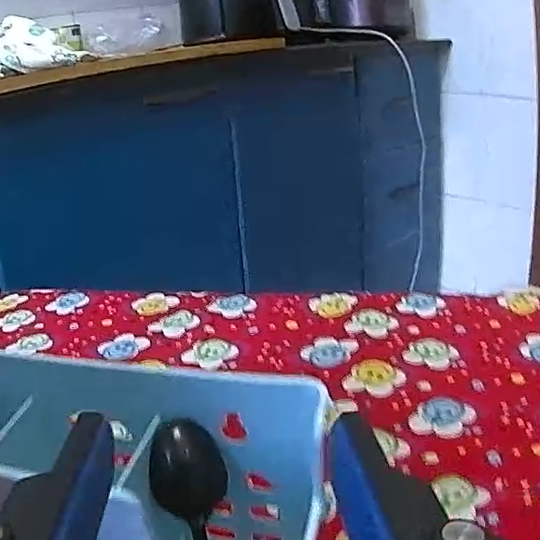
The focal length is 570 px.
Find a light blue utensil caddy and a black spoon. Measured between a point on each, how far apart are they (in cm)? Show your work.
Light blue utensil caddy: at (11, 406), depth ≈ 24.5 cm
Black spoon: at (187, 469), depth ≈ 20.7 cm
Offset across the image ≈ 8.4 cm
Depth offset = 24.5 - 20.7 = 3.8 cm
Straight-line distance = √(offset across the image² + depth offset²) = √(8.4² + 3.8²) = 9.2 cm
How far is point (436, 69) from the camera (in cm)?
138.2
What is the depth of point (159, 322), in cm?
47.6
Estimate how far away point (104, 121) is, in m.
0.82
